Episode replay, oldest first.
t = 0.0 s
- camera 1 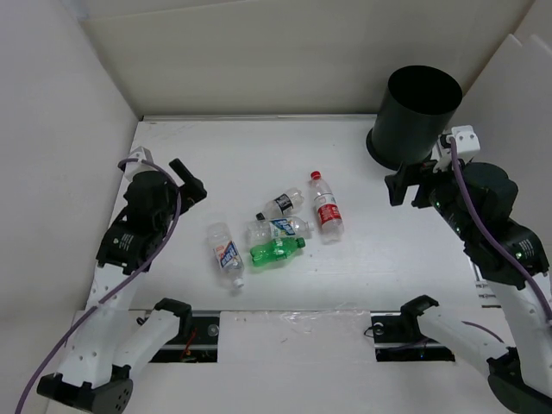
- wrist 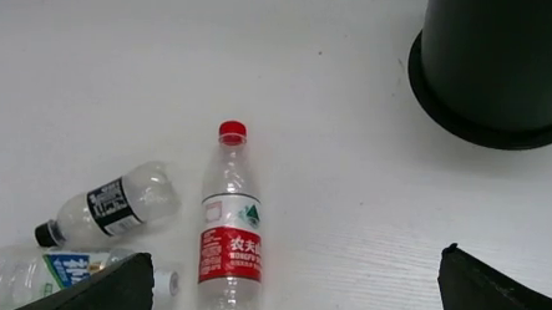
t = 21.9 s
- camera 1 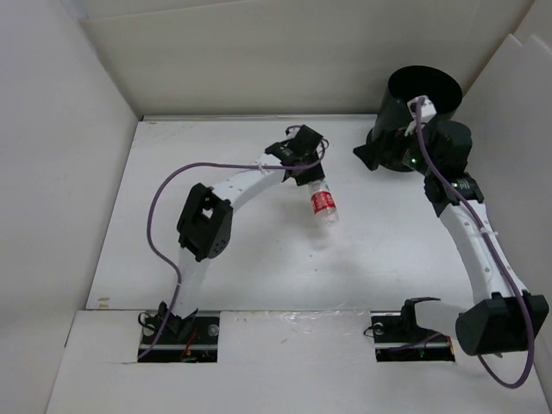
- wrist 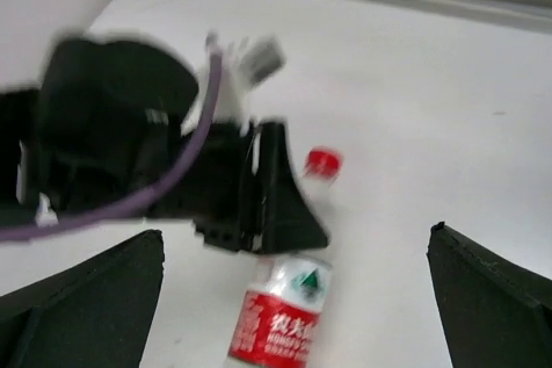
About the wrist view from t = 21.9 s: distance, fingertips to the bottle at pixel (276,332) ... 8.4 inches
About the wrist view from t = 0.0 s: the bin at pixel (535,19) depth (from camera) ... 16.1 inches
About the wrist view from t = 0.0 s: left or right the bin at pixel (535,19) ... Right
